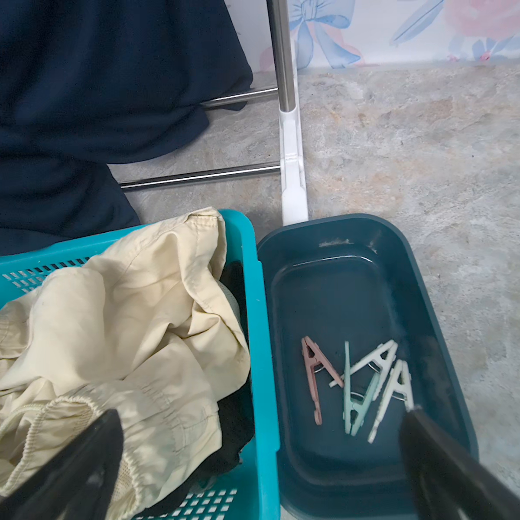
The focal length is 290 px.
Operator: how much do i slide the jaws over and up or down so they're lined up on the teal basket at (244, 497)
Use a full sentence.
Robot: The horizontal and vertical correction to target the teal basket at (244, 497) is 2.2 centimeters to the left and 19.8 centimeters down.
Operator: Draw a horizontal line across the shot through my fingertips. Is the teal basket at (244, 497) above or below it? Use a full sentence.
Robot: In the shot, the teal basket at (244, 497) is below the fingertips.
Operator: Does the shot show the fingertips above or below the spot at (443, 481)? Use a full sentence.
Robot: In the shot, the fingertips are above the spot at (443, 481).
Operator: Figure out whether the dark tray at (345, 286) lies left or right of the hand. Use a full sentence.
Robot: Measured against the claw, the dark tray at (345, 286) lies right.
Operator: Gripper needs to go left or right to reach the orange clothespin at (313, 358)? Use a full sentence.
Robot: Aligning the TCP with the orange clothespin at (313, 358) requires a shift to the right.
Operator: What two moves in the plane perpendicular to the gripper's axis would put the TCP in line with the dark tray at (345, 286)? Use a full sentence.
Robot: In the tool frame, pointing the fingers straight at the dark tray at (345, 286) calls for a shift of 8.9 centimeters to the right and 9.4 centimeters down.
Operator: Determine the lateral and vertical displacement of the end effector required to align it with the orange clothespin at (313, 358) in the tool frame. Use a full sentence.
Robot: To line the gripper up with the orange clothespin at (313, 358) in its own frame, it should move 4.7 centimeters to the right and 14.0 centimeters down.
